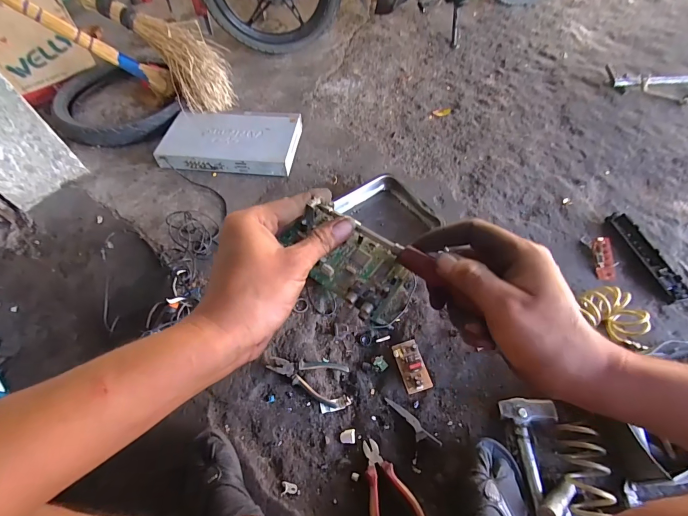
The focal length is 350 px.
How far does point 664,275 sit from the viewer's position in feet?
2.781

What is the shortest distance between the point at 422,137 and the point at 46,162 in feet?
3.799

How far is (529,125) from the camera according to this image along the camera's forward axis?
1.188 m

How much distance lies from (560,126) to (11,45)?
1889 millimetres

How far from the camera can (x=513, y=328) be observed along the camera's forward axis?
8.99 inches

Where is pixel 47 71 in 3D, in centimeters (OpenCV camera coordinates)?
(-109.2, -68.7, 128.0)

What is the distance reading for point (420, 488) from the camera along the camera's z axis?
0.655 meters

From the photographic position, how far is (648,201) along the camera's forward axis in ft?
3.274

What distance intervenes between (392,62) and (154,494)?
1.580 metres

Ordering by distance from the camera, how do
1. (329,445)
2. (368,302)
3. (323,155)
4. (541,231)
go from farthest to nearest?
(323,155), (541,231), (329,445), (368,302)

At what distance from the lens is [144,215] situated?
3.288ft

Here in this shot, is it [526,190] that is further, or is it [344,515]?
[526,190]

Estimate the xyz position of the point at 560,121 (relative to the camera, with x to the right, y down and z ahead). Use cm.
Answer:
(73.7, -46.6, 118.4)

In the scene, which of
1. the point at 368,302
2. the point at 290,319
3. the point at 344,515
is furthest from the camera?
the point at 290,319

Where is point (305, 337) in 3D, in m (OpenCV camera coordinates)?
(-0.090, 0.185, 0.810)

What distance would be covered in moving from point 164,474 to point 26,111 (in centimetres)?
97.3

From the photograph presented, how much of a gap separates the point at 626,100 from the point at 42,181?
6.258 ft

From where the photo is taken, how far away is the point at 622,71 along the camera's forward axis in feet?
4.198

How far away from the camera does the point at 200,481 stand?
1.986ft

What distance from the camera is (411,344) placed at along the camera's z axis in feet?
2.595

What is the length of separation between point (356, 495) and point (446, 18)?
5.876 ft

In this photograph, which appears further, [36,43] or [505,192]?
[36,43]

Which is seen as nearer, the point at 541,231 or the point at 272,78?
the point at 541,231
